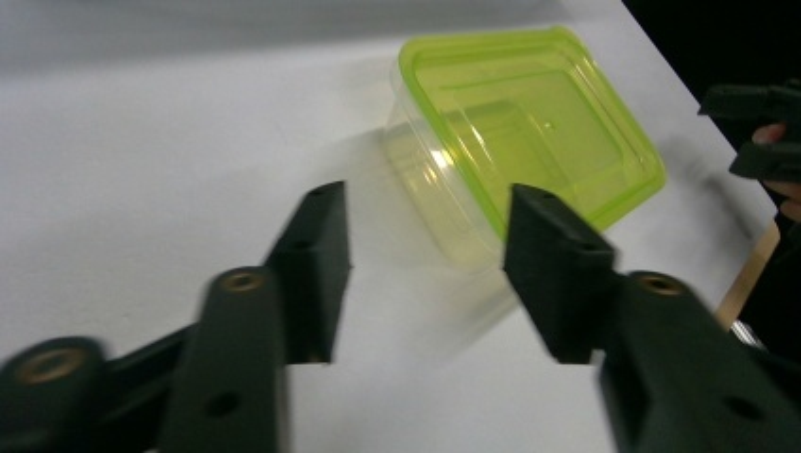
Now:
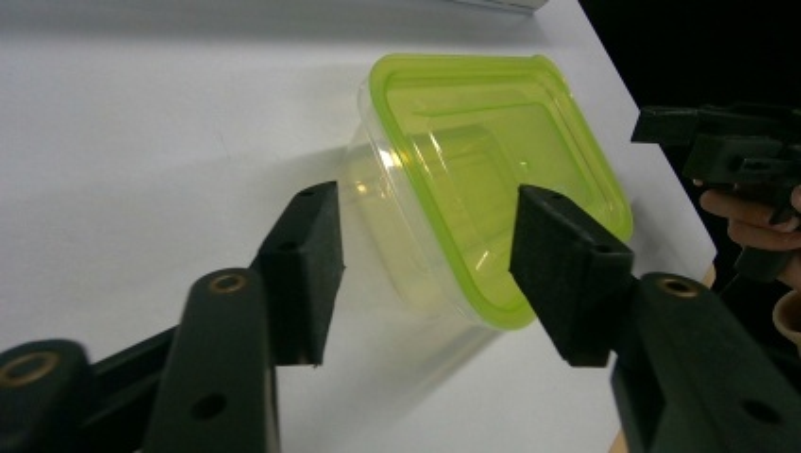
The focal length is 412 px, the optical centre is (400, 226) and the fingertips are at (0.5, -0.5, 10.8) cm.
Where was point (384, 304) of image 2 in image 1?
[430, 262]
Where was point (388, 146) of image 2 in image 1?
[425, 123]
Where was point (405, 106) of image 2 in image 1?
[433, 83]
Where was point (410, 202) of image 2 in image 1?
[448, 172]
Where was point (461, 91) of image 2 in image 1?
[485, 66]
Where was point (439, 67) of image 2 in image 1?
[460, 45]
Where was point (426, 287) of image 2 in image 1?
[467, 247]
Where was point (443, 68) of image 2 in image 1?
[464, 47]
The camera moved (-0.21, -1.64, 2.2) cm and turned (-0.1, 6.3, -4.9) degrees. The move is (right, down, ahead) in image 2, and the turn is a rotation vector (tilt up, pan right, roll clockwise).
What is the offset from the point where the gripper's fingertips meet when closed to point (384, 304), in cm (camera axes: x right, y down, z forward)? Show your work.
In image 1: (430, 262)
Lens distortion: small
Corrected for the turn = (430, 262) rotated by (0.1, -6.3, 4.9) degrees = (382, 262)
Disparity in y = 262 - 304 = -42 px
Pixels from centre = 262 - 226 = 36 px
Depth = (focal length · move down - pixels from centre · move ahead) / disparity = (412 · (-1.64) - 36 · 2.2) / (-42) = (-675.68 - 79.2) / (-42) = -754.88 / (-42) = 18.0 cm
Right of the camera = (x - centre x) · depth / focal length = (384 - 400) · 18.0 / 412 = -0.7 cm
Down from the camera = (y - centre y) · depth / focal length = (304 - 226) · 18.0 / 412 = 3.4 cm
Offset = (right, down, depth) - fingertips = (-0.7, 3.4, 18.0) - (0.5, -0.5, 10.8) = (-1.2, 3.9, 7.2) cm
Would the fingertips close on that exact spot? no
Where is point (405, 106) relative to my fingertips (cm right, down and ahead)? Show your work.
In image 1: (433, 83)
Lens distortion: small
Corrected for the turn = (433, 83) rotated by (0.1, -6.3, 4.9) degrees = (400, 84)
Disparity in y = 84 - 106 = -22 px
Pixels from centre = 84 - 226 = -142 px
Depth = (focal length · move down - pixels from centre · move ahead) / disparity = (412 · (-1.64) - (-142) · 2.2) / (-22) = (-675.68 - (-312.4)) / (-22) = -363.28 / (-22) = 16.5 cm
Right of the camera = (x - centre x) · depth / focal length = (405 - 400) · 16.5 / 412 = 0.2 cm
Down from the camera = (y - centre y) · depth / focal length = (106 - 226) · 16.5 / 412 = -4.8 cm
Offset = (right, down, depth) - fingertips = (0.2, -4.8, 16.5) - (0.5, -0.5, 10.8) = (-0.3, -4.3, 5.7) cm
Would the fingertips close on that exact spot? no
